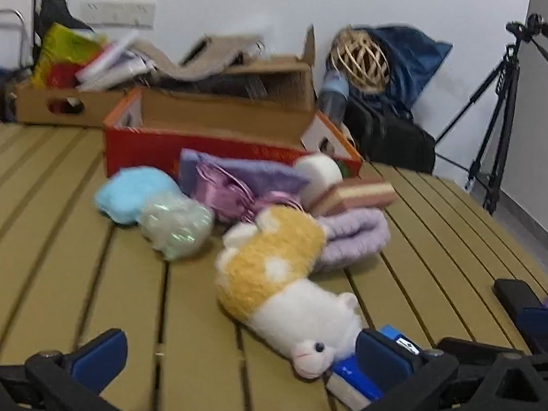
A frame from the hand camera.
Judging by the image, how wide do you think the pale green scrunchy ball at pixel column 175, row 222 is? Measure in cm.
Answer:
About 6.0 centimeters
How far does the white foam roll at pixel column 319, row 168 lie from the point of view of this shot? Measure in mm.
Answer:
About 379 millimeters
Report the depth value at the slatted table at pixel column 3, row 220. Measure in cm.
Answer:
About 31.7 centimeters
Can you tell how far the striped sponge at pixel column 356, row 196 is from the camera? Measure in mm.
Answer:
About 344 millimeters
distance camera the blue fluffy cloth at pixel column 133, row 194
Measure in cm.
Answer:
About 33.8 centimeters
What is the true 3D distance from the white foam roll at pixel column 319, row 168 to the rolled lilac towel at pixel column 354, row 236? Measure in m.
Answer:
About 0.095 meters
